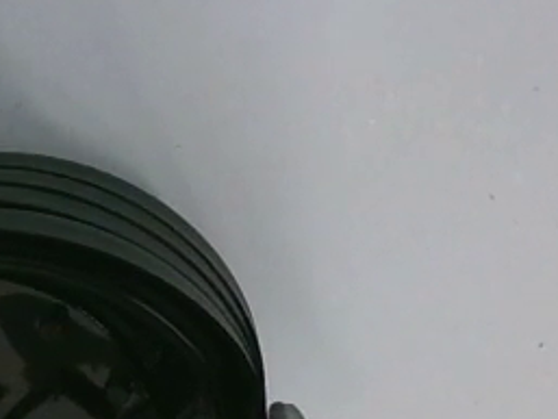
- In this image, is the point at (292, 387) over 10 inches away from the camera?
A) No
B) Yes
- A
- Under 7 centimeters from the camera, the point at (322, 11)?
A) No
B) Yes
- A
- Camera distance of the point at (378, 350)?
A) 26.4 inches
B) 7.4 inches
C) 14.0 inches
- B
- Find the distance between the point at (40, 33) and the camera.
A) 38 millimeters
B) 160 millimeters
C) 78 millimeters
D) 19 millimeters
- B
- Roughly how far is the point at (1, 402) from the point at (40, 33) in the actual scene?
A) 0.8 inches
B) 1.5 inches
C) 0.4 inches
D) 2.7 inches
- D
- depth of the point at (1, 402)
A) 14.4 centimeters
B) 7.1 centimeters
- A
